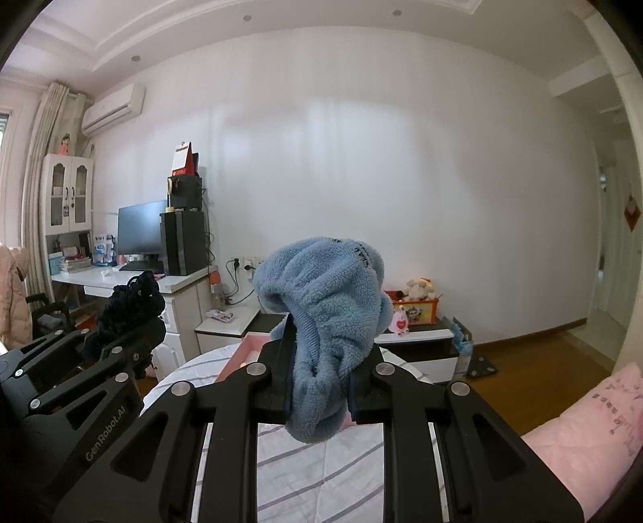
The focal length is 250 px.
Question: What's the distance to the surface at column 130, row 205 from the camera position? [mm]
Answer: It's about 1643 millimeters away.

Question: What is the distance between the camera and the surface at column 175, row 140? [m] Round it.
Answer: Its depth is about 1.54 meters.

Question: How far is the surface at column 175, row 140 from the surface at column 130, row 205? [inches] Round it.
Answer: Estimated: 27 inches.

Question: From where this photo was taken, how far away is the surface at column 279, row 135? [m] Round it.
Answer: The surface at column 279, row 135 sits about 1.51 meters away.

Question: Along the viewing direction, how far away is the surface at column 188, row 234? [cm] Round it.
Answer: I'd say 138 centimeters.

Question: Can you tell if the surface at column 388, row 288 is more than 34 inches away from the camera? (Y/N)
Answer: Y

